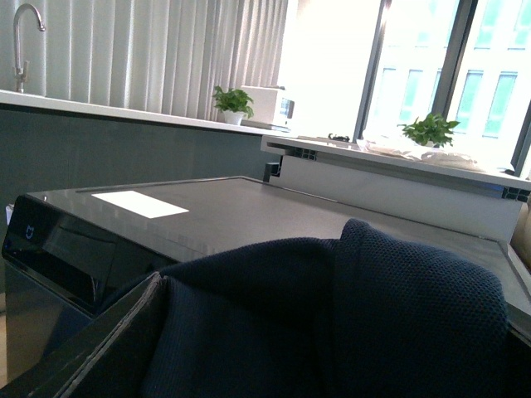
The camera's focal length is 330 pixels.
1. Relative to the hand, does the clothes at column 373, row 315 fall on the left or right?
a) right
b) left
a) right
